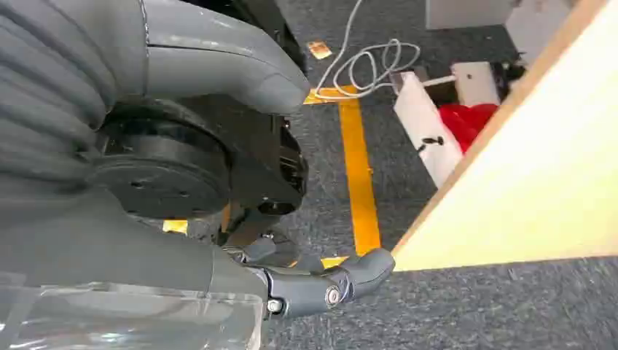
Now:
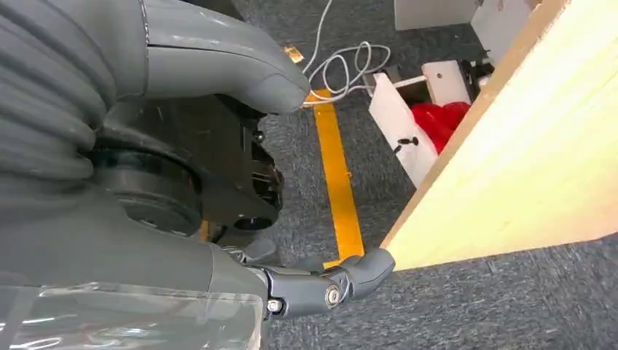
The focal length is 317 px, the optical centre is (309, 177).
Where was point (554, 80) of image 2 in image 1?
[600, 70]
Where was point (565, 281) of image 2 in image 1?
[591, 295]
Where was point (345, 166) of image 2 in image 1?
[367, 163]
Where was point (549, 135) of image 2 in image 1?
[588, 132]
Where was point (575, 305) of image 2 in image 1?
[599, 320]
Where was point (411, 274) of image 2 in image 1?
[427, 274]
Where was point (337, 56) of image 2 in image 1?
[365, 53]
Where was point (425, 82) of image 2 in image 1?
[454, 82]
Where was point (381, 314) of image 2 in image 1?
[395, 312]
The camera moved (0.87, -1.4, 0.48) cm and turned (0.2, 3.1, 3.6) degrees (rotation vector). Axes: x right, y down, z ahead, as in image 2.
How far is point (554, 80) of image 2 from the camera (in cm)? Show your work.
In image 1: (600, 70)
Lens distortion: small
Without the rotation = (600, 70) rotated by (-0.2, -3.1, -3.6) degrees = (563, 59)
Shift in y = 59 - 80 = -21 px
Pixels from centre = 59 - 177 = -118 px
Depth = (focal length * move down - pixels from centre * move ahead) / shift = (317 * (-1.4) - (-118) * 0.48) / (-21) = (-443.8 - (-56.64)) / (-21) = -387.16 / (-21) = 18.4 cm
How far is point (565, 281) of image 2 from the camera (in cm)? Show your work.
In image 1: (591, 295)
Lens distortion: small
Without the rotation = (591, 295) rotated by (-0.2, -3.1, -3.6) degrees = (568, 274)
Shift in y = 274 - 281 = -7 px, too small to triangulate
Depth: about 72.6 cm
